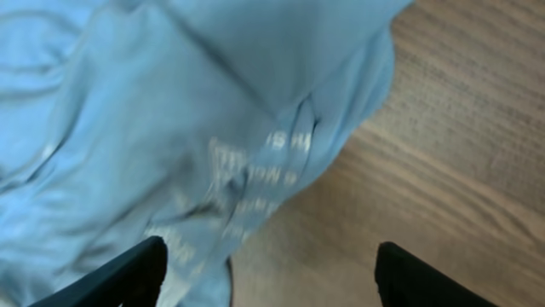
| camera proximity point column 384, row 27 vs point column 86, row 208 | point column 384, row 27 |
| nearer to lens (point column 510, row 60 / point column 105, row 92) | point column 510, row 60 |
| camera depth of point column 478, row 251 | 15.6 centimetres |
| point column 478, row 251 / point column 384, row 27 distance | 13.5 centimetres |
